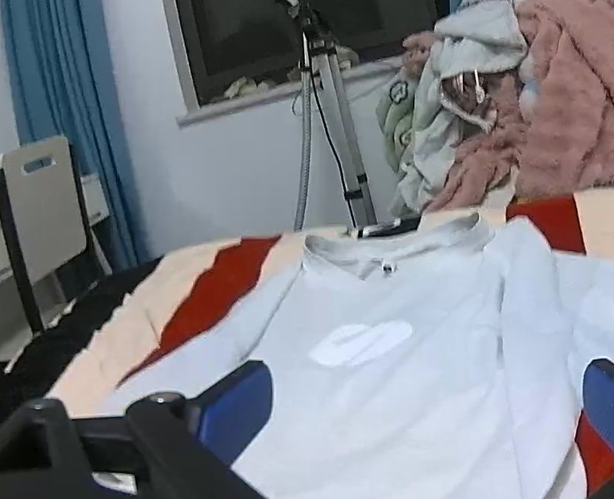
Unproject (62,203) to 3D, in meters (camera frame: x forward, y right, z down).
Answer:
(1.512, -0.715, -0.125)

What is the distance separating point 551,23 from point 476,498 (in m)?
1.089

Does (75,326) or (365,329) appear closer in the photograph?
(365,329)

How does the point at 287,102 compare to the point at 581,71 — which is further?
the point at 287,102

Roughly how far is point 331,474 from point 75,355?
0.403 meters

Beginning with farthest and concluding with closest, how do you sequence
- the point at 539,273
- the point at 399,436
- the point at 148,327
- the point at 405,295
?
the point at 148,327, the point at 405,295, the point at 539,273, the point at 399,436

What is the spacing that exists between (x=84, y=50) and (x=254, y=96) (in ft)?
2.303

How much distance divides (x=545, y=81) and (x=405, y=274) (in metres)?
0.708

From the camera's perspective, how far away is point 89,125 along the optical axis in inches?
76.58

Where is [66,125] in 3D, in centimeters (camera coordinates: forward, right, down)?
(196.6, -93.5, -45.0)

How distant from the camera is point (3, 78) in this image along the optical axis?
193.6cm

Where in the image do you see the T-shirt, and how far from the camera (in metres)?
(420,371), 0.428 metres

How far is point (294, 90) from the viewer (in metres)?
1.819

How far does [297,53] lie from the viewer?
1872 millimetres

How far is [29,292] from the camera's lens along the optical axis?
134.9 centimetres

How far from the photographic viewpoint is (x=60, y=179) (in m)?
1.502

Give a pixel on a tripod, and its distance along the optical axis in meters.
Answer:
(330, 99), 1.487 meters

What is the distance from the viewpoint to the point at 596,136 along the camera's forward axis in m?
1.012

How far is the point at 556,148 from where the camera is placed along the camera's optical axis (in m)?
1.043
